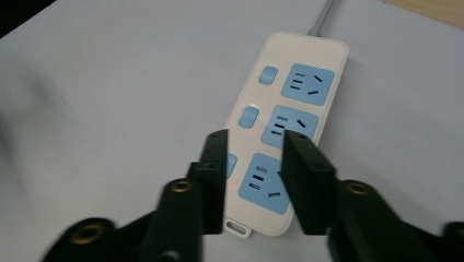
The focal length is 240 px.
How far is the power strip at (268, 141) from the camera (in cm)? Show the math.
Physical size ≈ 17.4 cm
Opposite edges: (236, 235), (306, 36)
Size in the image = √((306 - 236)² + (235 - 36)²) = 211 px
Distance from the camera = focal length · physical size / size in the image = 240 · 17.4 / 211 = 19.8 cm
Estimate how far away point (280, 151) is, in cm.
16.9
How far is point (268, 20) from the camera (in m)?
0.263
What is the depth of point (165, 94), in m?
0.252
